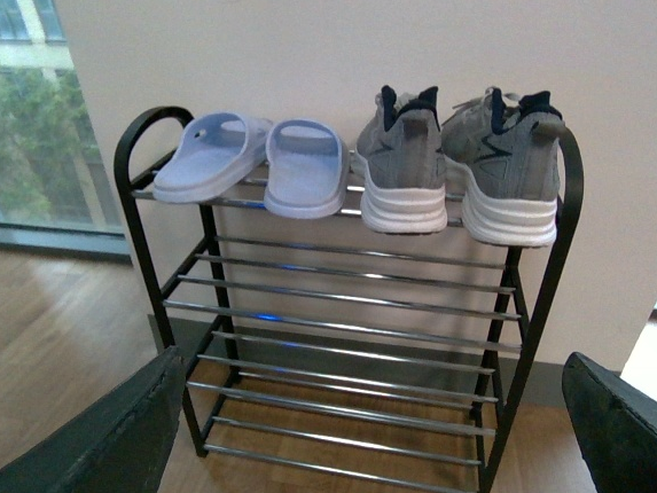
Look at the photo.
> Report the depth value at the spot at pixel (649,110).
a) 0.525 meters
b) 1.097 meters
a
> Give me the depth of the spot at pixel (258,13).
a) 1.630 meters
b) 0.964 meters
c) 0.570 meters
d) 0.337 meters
c
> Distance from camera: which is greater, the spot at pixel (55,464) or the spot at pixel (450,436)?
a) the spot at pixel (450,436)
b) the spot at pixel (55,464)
a
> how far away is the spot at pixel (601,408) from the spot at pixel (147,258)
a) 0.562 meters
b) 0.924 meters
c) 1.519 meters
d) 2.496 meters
a
